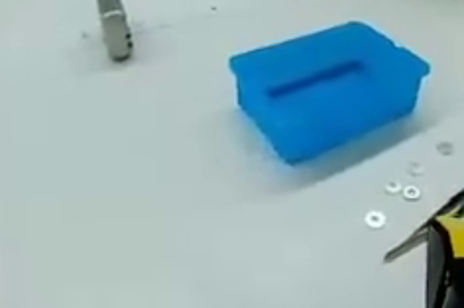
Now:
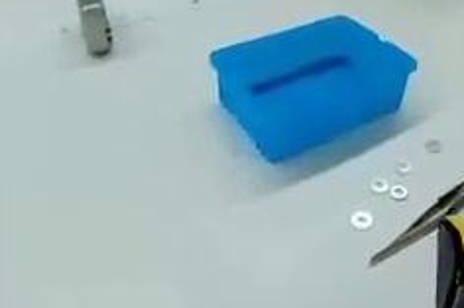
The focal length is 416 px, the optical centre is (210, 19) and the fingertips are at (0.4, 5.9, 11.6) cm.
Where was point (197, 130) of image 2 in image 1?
[214, 134]
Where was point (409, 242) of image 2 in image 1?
[419, 241]
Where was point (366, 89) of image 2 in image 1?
[381, 92]
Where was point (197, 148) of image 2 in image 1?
[213, 153]
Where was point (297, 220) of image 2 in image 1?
[312, 220]
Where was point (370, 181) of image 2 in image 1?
[384, 182]
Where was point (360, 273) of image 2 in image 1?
[372, 273]
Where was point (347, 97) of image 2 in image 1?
[361, 100]
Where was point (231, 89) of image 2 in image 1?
[249, 93]
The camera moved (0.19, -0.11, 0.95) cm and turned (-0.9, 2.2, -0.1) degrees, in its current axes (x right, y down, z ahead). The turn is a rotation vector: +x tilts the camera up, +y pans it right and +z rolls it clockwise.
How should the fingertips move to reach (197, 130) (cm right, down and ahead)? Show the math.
In image 1: (214, 134)
Lens distortion: small
With the camera's turn undone = (214, 134) rotated by (0.9, -2.2, 0.1) degrees = (198, 127)
Disparity in y = 127 − 130 = -3 px, too small to triangulate
Estimated depth ≈ 37.6 cm
Right of the camera ≈ -1.2 cm
Down from the camera ≈ 10.3 cm
Offset = (right, down, depth) − fingertips = (-1.2, 10.3, 37.6) − (0.4, 5.9, 11.6) = (-1.6, 4.4, 26.0) cm
If I closed now, would that point be between the fingertips? no
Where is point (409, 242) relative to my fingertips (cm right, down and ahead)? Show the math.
In image 1: (419, 241)
Lens distortion: too large to triangulate
Estimated depth ≈ 24.3 cm
Right of the camera ≈ 14.3 cm
Down from the camera ≈ 16.0 cm
Offset = (right, down, depth) − fingertips = (14.3, 16.0, 24.3) − (0.4, 5.9, 11.6) = (13.9, 10.1, 12.7) cm
If I closed now, would that point be between the fingertips? no
